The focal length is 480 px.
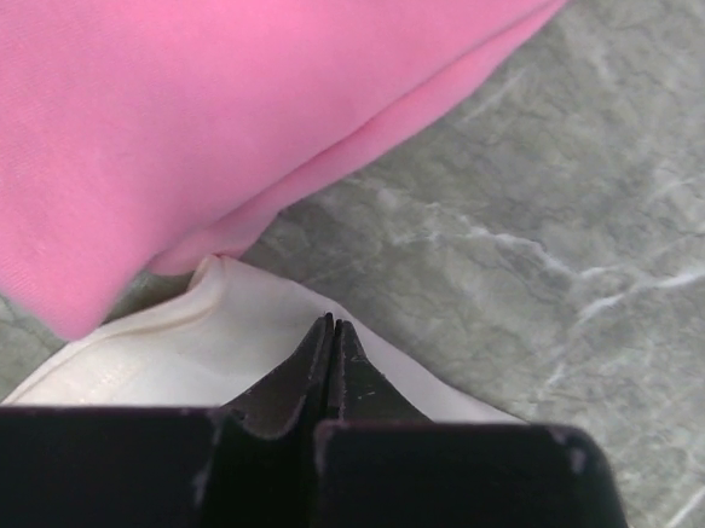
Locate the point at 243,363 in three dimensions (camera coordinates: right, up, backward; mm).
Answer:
(-35, -32, -153)

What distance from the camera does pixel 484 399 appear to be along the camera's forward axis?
0.614ft

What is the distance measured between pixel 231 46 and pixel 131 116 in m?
0.026

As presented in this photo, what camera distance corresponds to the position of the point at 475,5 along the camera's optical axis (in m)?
0.115

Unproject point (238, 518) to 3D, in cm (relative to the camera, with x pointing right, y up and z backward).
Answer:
(-1.1, -2.4, -4.4)

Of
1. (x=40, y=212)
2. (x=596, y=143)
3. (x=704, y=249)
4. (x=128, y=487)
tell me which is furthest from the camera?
(x=704, y=249)

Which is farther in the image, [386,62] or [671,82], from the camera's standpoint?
[671,82]

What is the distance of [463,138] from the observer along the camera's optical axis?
0.510ft

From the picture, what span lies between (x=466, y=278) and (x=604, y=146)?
0.068m

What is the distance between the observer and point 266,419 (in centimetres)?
7.3

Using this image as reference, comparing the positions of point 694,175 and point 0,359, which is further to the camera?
point 694,175

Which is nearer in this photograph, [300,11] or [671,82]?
[300,11]

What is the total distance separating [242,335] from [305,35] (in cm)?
8.9

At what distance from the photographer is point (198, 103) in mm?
101

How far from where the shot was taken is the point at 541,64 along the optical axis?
155 mm

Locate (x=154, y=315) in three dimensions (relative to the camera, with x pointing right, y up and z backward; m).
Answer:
(-0.059, -0.015, -0.139)

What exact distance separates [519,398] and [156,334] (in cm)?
14.1

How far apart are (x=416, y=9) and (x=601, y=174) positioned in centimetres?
10.0

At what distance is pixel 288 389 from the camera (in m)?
0.089

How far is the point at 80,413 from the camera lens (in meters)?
0.034

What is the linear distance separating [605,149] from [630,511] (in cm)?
18.1

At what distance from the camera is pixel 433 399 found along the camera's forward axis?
0.586ft

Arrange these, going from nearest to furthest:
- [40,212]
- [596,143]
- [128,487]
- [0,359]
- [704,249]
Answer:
[128,487] < [40,212] < [0,359] < [596,143] < [704,249]
